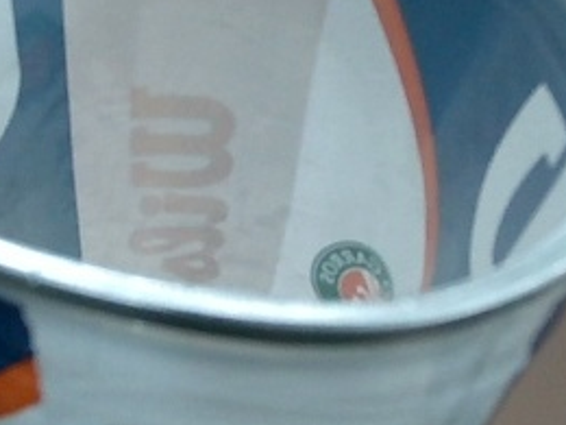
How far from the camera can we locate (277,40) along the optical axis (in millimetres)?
142

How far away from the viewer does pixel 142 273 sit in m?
0.18

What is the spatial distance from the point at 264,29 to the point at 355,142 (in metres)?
0.03

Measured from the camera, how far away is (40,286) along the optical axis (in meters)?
0.07

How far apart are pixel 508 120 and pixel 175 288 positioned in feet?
0.24

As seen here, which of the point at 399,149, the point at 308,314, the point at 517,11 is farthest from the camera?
the point at 399,149

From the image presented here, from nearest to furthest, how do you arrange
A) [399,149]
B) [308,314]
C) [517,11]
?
[308,314]
[517,11]
[399,149]

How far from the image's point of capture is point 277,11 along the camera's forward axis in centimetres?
13.9

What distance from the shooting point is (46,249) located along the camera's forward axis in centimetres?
15.6

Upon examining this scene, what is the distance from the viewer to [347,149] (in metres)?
0.15

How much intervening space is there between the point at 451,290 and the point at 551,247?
12 mm

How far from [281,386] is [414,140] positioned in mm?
78

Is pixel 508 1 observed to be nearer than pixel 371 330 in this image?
No

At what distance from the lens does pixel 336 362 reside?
7.3cm

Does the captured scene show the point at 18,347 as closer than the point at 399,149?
Yes

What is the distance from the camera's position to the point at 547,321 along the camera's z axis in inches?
3.35

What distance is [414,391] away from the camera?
3.13 inches

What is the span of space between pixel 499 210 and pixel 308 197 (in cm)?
4.7

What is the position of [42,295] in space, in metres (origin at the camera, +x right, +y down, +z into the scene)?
(-0.019, 0.007, 0.069)

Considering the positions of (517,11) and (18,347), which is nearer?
(18,347)

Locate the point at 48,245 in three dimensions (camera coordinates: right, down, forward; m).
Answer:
(-0.043, 0.006, 0.156)

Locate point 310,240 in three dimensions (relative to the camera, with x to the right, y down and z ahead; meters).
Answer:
(0.005, 0.005, 0.171)
